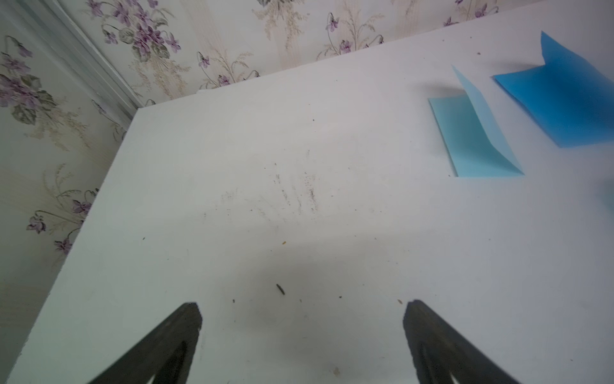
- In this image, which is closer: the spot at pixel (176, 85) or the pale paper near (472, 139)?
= pale paper near (472, 139)
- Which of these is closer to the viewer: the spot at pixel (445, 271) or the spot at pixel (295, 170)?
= spot at pixel (445, 271)
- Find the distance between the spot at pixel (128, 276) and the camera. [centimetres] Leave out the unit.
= 22.5
